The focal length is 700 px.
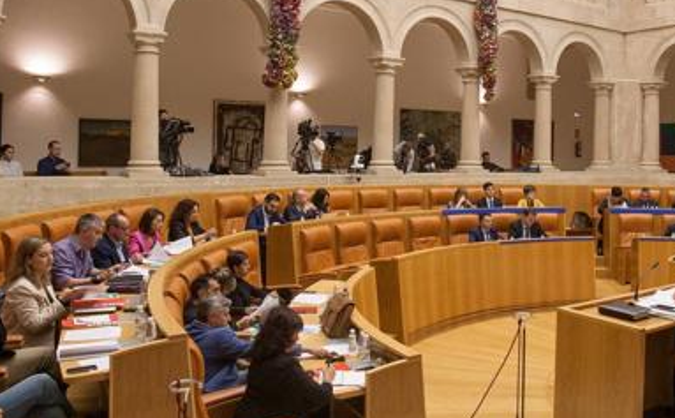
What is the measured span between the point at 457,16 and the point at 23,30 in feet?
29.3

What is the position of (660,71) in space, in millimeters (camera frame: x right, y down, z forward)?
(8419, -3586, 17653)

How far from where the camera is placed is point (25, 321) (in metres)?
5.05

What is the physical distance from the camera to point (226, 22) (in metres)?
16.4

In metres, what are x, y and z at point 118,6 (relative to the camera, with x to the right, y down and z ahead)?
(-4.66, -4.35, 15.33)

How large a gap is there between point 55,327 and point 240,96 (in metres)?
11.9

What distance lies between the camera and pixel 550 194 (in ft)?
51.7

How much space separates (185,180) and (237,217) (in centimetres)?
147

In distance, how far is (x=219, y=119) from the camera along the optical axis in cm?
1635

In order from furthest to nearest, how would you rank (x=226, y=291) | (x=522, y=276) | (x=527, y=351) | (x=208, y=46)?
(x=208, y=46)
(x=522, y=276)
(x=527, y=351)
(x=226, y=291)

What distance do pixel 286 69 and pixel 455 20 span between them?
4.56 m

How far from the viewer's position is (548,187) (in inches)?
620

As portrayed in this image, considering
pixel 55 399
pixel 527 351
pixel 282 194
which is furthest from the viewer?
pixel 282 194

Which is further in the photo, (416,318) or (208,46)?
(208,46)

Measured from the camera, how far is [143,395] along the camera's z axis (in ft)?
11.7

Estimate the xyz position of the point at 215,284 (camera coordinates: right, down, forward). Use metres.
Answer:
(-0.90, 0.56, 5.35)

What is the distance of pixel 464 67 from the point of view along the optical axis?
15581 mm

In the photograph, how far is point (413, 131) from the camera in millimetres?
19148

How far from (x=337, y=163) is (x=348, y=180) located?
13.2 ft

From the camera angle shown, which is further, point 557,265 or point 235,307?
point 557,265

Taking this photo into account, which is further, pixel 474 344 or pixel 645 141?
pixel 645 141

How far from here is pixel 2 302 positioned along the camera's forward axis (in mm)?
5264

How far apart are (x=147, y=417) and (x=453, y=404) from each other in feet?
10.1
